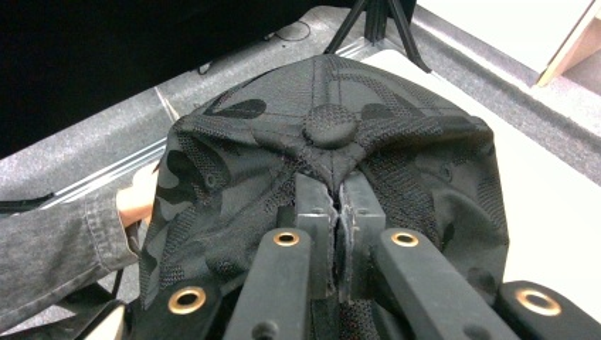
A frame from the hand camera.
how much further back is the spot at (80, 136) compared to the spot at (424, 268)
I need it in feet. 5 feet.
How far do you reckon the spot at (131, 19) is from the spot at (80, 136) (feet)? 2 feet.
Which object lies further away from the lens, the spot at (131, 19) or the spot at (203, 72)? The spot at (203, 72).
